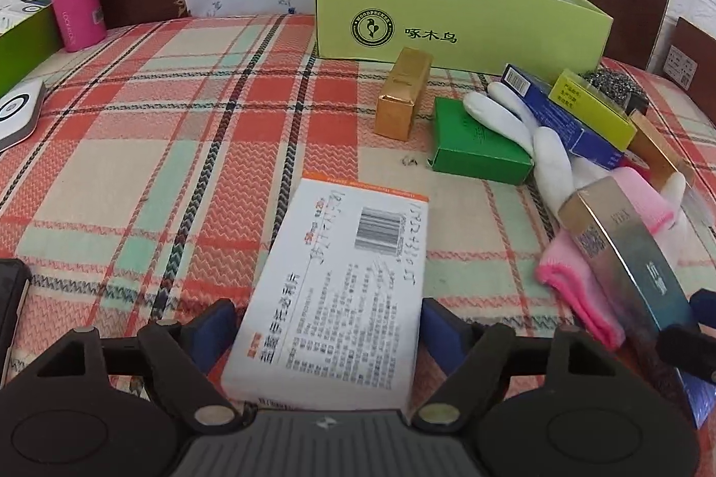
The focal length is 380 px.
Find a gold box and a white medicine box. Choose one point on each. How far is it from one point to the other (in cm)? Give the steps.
Gold box: pixel (402, 101), depth: about 22.6 cm
White medicine box: pixel (346, 290), depth: about 14.0 cm
Offset across the image: about 10.6 cm
Depth offset = 22.6 - 14.0 = 8.6 cm
Straight-line distance = sqrt(offset across the image^2 + depth offset^2) = sqrt(10.6^2 + 8.6^2) = 13.6 cm
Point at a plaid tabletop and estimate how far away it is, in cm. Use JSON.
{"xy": [125, 173], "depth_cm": 22.0}
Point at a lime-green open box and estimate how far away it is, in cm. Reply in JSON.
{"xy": [459, 19], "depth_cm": 27.7}
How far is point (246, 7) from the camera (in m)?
0.43
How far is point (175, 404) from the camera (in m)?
0.06
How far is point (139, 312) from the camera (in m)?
0.16
